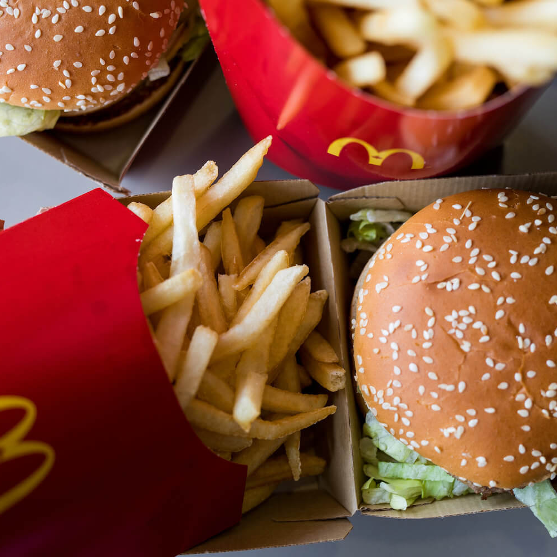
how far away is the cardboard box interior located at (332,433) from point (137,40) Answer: Approx. 16.9 cm
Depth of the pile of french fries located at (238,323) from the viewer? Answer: Approx. 26.2 cm
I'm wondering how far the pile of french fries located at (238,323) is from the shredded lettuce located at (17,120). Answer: Approx. 13.8 cm
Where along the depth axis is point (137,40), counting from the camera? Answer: Approx. 29.7 cm
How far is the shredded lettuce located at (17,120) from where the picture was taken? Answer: Approx. 32.2 cm
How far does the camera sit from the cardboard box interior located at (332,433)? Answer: Approx. 30.3 cm
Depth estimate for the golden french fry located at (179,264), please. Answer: Approx. 25.6 cm
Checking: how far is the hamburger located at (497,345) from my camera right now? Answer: Approx. 25.7 cm
